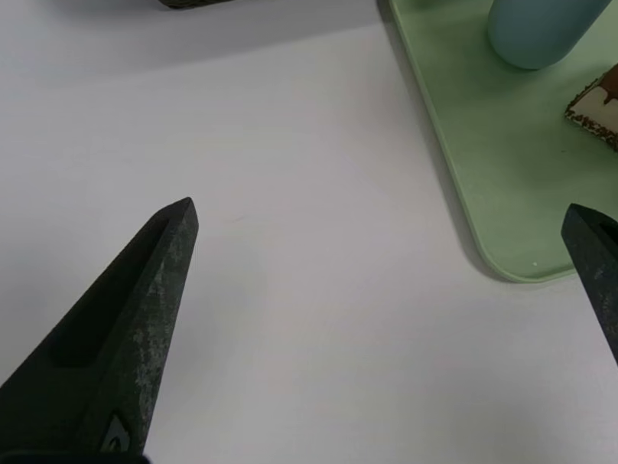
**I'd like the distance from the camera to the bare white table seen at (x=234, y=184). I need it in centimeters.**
About 34.2 centimeters from the camera.

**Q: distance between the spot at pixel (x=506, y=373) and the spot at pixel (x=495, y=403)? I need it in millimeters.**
20 millimeters

